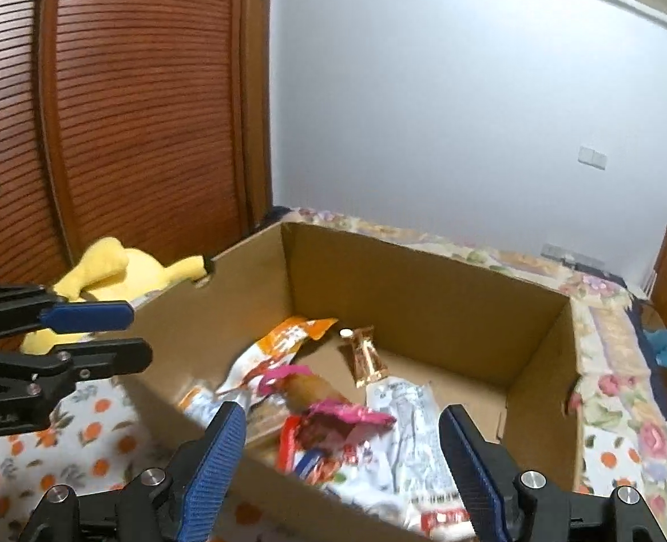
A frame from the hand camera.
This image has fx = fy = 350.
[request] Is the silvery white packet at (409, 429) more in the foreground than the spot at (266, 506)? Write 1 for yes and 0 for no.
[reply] 0
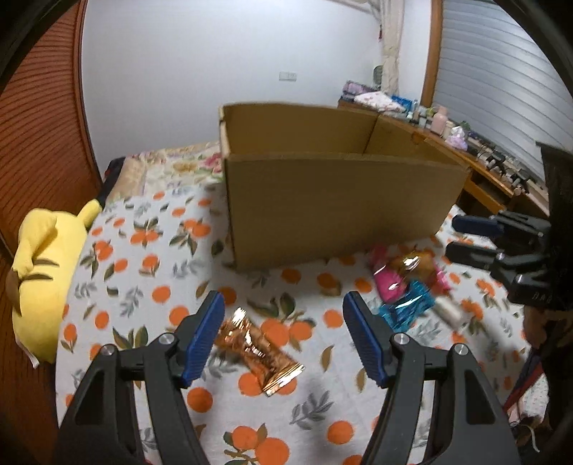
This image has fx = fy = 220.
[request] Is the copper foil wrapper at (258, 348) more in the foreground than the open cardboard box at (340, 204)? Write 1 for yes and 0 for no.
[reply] 1
